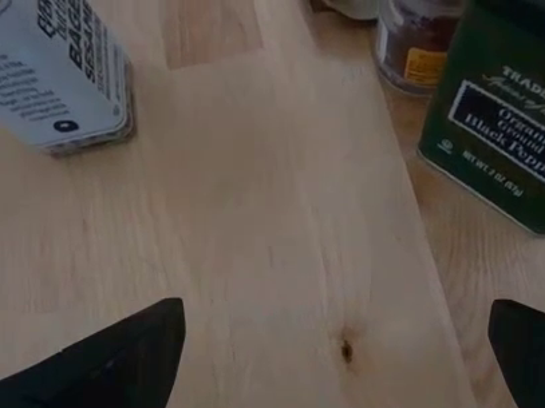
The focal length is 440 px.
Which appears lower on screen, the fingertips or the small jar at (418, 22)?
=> the fingertips
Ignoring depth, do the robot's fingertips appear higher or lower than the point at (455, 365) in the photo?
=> higher
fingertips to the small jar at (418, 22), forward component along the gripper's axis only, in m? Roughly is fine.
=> 0.06
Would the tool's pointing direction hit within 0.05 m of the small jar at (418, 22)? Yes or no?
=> no
